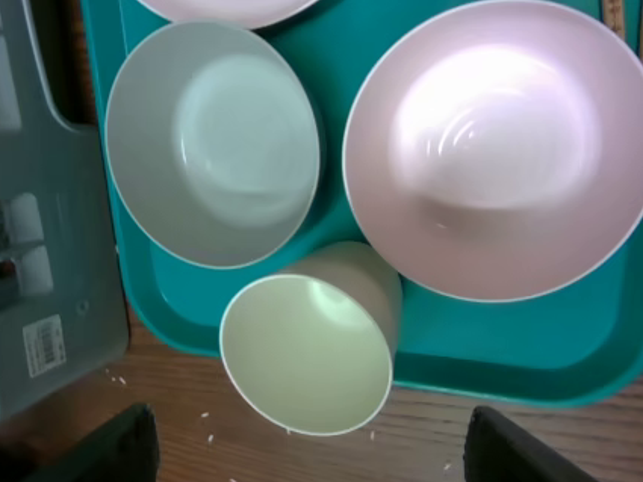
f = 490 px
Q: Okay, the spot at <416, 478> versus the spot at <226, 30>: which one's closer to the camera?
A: The spot at <226, 30>
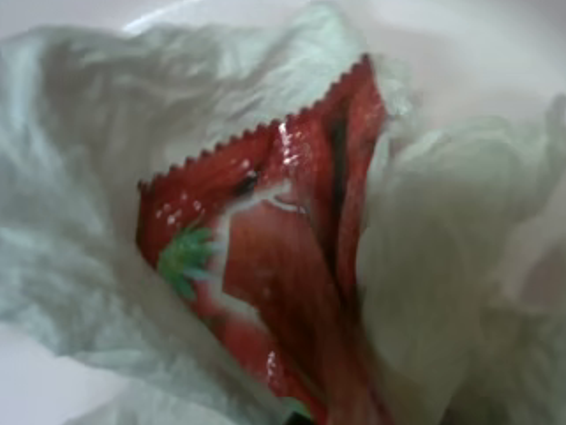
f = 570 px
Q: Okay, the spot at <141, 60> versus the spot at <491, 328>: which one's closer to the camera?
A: The spot at <491, 328>
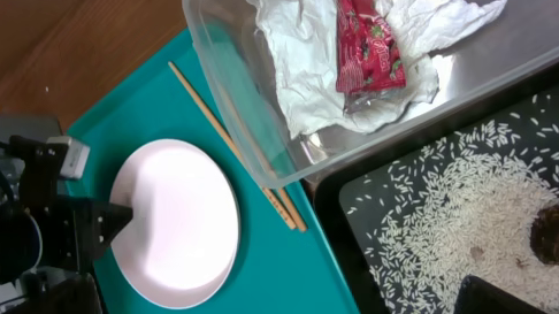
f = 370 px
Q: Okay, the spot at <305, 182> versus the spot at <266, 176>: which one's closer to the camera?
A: The spot at <266, 176>
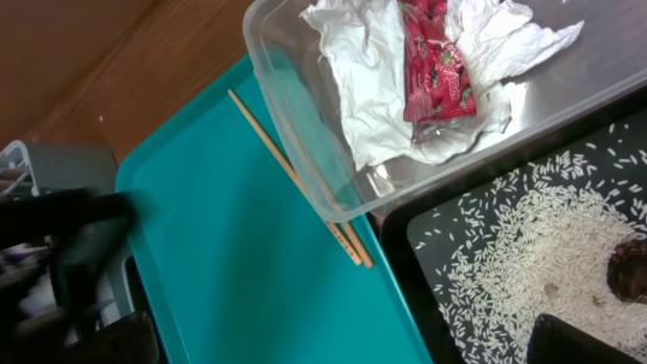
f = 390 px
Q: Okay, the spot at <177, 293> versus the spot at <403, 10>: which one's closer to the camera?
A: The spot at <403, 10>
